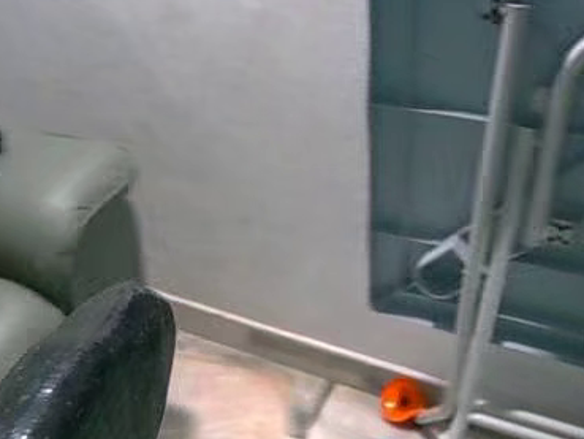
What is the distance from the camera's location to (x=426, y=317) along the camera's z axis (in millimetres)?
1117

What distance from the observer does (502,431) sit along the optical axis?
1.024 m

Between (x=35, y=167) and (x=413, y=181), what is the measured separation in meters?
0.559

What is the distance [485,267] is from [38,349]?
928 mm

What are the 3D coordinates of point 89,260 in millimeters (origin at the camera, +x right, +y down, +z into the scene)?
(-283, 58, 939)

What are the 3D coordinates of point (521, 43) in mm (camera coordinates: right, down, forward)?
(279, -213, 799)

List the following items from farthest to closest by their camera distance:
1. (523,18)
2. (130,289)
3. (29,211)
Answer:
(29,211), (523,18), (130,289)

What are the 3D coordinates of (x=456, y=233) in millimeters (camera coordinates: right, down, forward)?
(255, 21, 1007)

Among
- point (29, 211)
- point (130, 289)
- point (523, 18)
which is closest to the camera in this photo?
point (130, 289)

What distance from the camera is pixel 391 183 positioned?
1.029 metres

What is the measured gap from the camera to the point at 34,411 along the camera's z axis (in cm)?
6.5

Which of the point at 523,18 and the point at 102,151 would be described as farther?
the point at 102,151

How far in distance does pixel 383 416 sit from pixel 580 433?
424mm

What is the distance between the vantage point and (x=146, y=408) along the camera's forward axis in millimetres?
88

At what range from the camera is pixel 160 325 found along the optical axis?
0.322 feet

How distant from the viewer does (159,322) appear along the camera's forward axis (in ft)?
0.320

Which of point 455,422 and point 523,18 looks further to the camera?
point 455,422

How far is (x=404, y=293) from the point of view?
1.119m

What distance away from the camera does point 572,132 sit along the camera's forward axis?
85.4 centimetres

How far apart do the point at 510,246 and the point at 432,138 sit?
192 millimetres

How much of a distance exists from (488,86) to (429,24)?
112mm

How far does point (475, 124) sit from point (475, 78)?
64 millimetres

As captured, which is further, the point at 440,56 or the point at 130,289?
the point at 440,56
